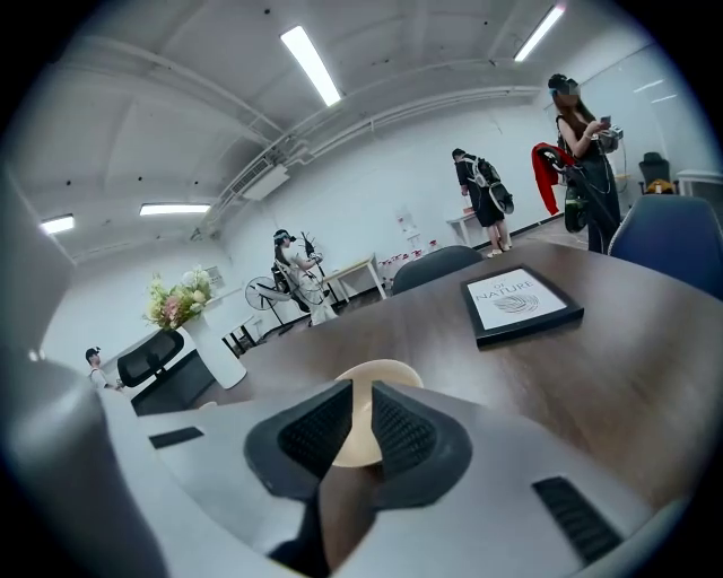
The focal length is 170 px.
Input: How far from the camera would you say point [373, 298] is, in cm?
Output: 299.9 cm
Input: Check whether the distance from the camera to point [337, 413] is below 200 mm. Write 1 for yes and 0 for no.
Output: 1
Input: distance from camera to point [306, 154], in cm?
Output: 231.0 cm
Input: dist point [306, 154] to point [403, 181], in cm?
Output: 171.0 cm
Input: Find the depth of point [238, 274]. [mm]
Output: 3718 mm
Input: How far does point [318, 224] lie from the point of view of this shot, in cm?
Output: 307.1 cm
